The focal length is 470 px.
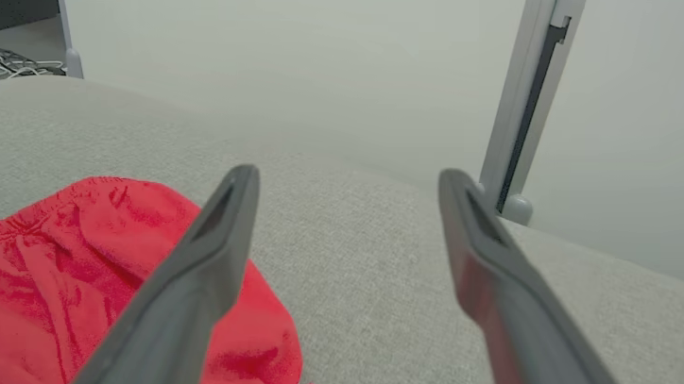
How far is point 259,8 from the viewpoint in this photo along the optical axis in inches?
30.55

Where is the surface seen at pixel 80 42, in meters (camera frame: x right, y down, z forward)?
(-0.612, -0.351, 1.074)

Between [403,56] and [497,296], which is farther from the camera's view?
[403,56]

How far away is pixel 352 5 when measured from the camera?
68.7 centimetres

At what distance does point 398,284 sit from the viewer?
0.312m

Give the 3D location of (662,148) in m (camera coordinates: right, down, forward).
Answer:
(0.402, -0.055, 0.563)

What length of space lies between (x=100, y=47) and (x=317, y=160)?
82.2cm

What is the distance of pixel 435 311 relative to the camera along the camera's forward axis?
295 millimetres

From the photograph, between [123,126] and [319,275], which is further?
[123,126]

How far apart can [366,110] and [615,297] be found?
0.497 metres

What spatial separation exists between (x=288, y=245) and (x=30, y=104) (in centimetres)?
38.4

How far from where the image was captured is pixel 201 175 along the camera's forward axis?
1.333ft

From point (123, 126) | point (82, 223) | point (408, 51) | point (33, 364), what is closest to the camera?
point (33, 364)

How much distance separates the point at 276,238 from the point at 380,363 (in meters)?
0.121

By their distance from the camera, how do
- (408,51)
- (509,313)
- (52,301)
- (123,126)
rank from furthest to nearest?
(408,51)
(123,126)
(52,301)
(509,313)

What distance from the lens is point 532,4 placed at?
0.565m

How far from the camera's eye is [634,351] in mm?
287

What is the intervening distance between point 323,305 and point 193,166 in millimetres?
204

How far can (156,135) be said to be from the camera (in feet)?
1.550

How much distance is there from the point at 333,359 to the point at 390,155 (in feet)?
1.774

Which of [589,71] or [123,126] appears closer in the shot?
[123,126]

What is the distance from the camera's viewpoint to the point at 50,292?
245 mm

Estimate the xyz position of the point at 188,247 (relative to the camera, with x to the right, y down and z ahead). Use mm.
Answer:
(-27, 10, 84)
